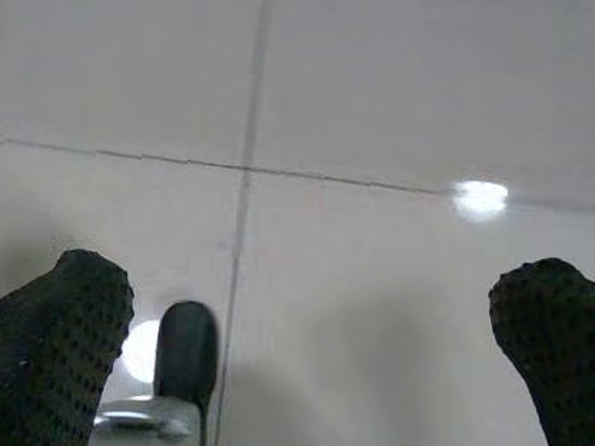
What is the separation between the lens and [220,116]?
0.670 metres

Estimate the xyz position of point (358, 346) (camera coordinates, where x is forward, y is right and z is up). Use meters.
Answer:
(0.634, 0.067, -0.136)

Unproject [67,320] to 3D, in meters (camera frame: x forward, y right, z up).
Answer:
(0.077, -0.031, -0.013)

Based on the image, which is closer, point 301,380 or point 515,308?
point 515,308

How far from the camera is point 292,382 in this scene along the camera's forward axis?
0.625 metres

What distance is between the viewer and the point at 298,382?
0.625 metres

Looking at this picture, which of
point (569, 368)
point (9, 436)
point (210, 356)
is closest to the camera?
point (9, 436)

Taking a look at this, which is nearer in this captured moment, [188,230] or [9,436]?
[9,436]

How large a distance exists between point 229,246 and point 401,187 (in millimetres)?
208

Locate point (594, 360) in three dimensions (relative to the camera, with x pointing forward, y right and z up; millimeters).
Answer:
(78, 40, -19)

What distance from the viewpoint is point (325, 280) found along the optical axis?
643 millimetres

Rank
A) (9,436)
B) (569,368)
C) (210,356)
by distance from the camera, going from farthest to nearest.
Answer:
(210,356) → (569,368) → (9,436)

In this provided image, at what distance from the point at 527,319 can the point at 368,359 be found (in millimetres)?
558

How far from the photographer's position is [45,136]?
66.1 centimetres

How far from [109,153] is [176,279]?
16.7cm

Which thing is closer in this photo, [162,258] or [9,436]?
[9,436]

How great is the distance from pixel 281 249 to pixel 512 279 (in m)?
0.550

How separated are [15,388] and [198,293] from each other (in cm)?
58.1

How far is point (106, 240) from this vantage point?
0.641 metres

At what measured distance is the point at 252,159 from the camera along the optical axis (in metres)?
0.664

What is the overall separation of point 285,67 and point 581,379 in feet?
2.088

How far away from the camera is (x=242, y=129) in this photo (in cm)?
66.9

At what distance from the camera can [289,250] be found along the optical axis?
64.5 cm
